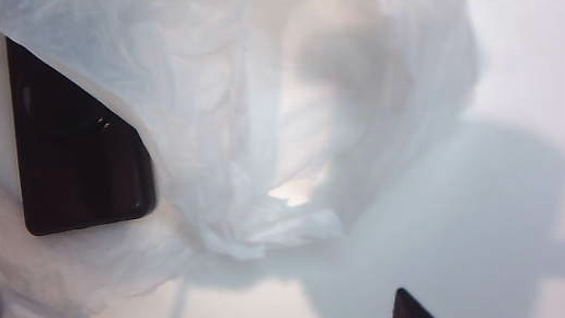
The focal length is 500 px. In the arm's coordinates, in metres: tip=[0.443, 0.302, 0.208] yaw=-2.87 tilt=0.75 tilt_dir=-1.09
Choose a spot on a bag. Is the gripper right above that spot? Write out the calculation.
Bag: pixel (214, 9)
Going straight down, the gripper lands at: (288, 237)
Error right in the image ≈ -0.037 m
Error up in the image ≈ 0.116 m
Image right, in the arm's axes = (cos(yaw), sin(yaw)) = (cos(-2.87), sin(-2.87)) = (-0.963, -0.268)
Image up, in the arm's axes = (-sin(yaw), cos(yaw)) = (0.268, -0.963)
Move = error right × image right + error up × image up = -0.037 × (-0.963, -0.268) + 0.116 × (0.268, -0.963) = (0.067, -0.102) m
Goal = tip + move = (0.443, 0.302) + (0.067, -0.102) = (0.510, 0.200) m
Distance to move = √(0.067² + (-0.102)²) = 0.122 m
Lined up (within 0.02 m)? 0.122 ≥ 0.02, so no
